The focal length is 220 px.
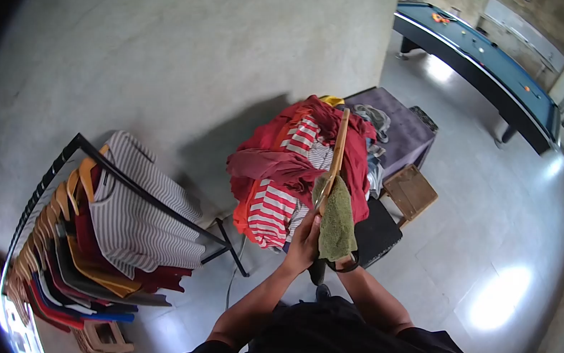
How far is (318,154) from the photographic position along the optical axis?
750mm

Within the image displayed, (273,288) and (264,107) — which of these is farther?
(264,107)

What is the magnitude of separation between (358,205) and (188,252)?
0.790 metres

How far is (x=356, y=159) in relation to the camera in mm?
835

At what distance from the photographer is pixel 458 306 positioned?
102.5 cm

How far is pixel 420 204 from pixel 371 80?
817 mm

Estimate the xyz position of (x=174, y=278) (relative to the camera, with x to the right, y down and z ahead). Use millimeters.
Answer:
(-531, 473, 885)

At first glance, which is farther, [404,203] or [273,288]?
[404,203]

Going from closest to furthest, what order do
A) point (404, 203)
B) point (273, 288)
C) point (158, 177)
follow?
point (273, 288) → point (158, 177) → point (404, 203)

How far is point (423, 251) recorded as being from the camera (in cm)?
131.6

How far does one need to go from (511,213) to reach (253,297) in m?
2.491

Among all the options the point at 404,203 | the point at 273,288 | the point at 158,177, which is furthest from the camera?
the point at 404,203

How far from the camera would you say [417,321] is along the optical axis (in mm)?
1130

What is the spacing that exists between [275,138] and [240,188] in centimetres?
22.7

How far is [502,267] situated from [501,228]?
1.279ft

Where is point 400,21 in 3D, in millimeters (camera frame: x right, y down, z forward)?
(1318, -1865, 1839)

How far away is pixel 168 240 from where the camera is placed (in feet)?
2.588

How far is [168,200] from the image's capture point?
887mm

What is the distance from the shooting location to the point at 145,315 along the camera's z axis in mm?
1192

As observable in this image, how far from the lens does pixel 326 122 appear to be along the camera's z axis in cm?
78.4

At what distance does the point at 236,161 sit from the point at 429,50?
8.753 feet

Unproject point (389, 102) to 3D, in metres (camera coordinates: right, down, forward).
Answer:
(0.648, -0.464, 1.192)
